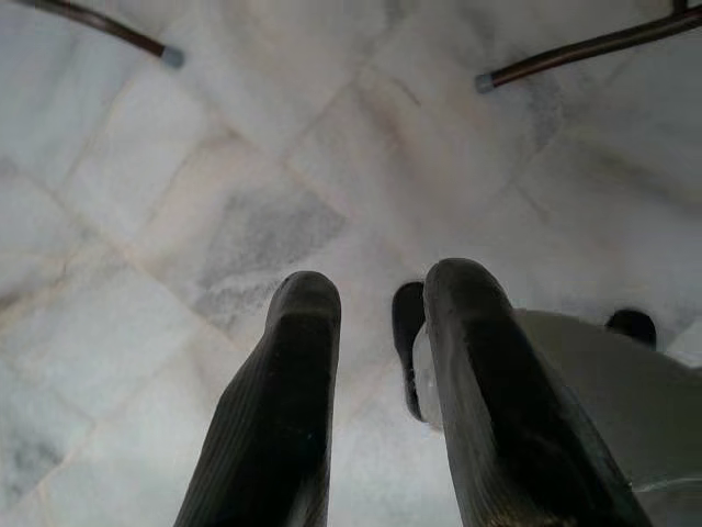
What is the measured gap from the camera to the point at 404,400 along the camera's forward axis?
65.0 centimetres

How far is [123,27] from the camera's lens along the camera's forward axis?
69.2cm

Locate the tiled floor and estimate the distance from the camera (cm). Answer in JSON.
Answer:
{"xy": [218, 165], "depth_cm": 68.4}

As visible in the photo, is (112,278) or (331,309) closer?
(331,309)

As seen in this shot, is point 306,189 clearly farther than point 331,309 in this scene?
Yes

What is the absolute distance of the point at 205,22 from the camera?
698 mm

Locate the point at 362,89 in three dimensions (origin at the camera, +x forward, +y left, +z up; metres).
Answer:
(0.675, -0.012, 0.261)

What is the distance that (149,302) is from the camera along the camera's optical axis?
0.682 metres

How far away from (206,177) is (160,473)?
0.455m

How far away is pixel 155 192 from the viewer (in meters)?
0.690

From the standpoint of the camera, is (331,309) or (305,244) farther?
(305,244)

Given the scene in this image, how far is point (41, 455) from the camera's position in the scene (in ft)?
2.243

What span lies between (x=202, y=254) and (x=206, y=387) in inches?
7.88

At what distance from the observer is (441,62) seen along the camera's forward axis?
26.35 inches

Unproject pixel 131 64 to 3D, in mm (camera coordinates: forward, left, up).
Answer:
(704, 354, 313)

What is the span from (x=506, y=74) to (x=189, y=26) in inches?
19.46

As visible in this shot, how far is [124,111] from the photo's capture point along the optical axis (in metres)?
0.702

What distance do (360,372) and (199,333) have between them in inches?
9.84
